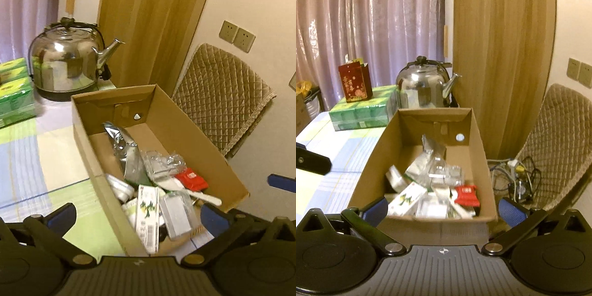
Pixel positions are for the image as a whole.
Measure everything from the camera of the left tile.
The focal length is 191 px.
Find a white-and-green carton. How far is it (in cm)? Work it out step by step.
Pixel: (148, 210)
Edges: (135, 219), (159, 220)
Span in pixels = sqrt((159 - 135)^2 + (220 - 219)^2) = 24 px
True span: about 3.7 cm
Depth = focal length * true span / span in pixels = 191 * 3.7 / 24 = 29.4 cm
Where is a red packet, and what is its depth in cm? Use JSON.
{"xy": [191, 179], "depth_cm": 36.4}
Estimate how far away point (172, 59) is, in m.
0.778
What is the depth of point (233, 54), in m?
0.649
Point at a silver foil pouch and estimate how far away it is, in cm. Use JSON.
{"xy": [127, 149], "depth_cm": 36.8}
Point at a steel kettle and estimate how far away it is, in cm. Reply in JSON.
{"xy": [66, 62], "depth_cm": 42.5}
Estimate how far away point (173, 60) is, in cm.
78.8
